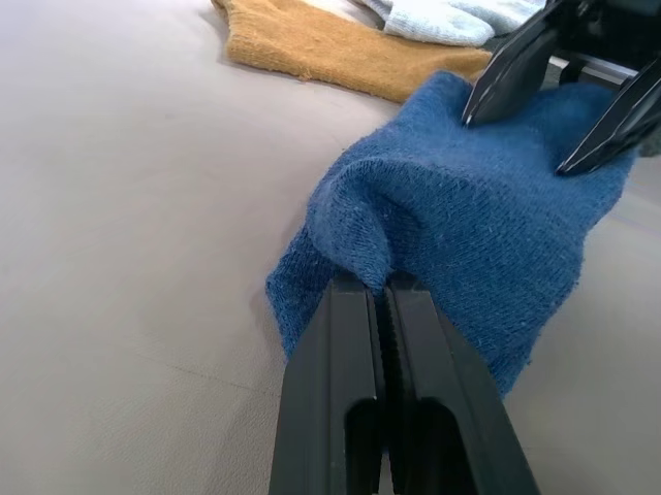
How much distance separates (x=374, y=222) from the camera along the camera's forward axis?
0.318 feet

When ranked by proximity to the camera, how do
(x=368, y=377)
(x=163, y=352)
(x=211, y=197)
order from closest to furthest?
(x=368, y=377) → (x=163, y=352) → (x=211, y=197)

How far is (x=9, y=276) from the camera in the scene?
0.09 metres

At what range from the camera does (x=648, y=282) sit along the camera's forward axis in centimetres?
12.2

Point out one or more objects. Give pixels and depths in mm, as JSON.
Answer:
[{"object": "royal blue knitted sock", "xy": [485, 249], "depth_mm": 100}]

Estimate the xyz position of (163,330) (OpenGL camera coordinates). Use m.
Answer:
(-0.037, -0.018, -0.088)

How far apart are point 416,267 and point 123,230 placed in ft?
0.25

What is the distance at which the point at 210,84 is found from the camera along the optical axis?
6.32 inches

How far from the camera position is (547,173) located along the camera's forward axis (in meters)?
0.14

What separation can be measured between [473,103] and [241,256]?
0.11 m

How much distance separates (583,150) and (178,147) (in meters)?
0.14

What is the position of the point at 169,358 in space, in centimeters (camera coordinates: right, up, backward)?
(-3.4, -2.3, -8.4)

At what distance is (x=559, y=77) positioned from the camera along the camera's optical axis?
17.7 centimetres

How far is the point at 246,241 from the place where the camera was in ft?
0.35

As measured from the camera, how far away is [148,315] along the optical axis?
0.09 meters

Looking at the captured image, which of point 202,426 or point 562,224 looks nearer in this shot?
point 202,426

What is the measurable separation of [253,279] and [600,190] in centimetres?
12.3

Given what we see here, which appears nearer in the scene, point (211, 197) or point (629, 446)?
point (629, 446)
